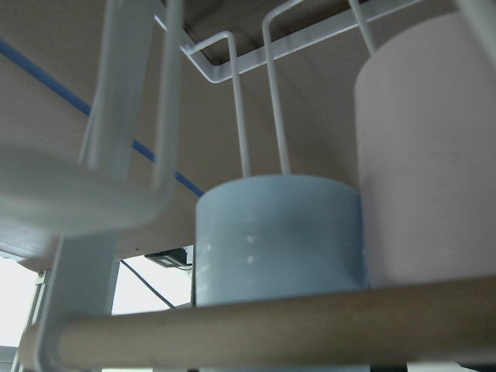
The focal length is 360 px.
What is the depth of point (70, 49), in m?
0.22
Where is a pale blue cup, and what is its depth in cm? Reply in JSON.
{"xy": [277, 236], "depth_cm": 10.1}
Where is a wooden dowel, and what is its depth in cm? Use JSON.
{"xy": [431, 322], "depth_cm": 5.7}
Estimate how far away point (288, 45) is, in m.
0.20
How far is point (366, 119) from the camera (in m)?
0.12
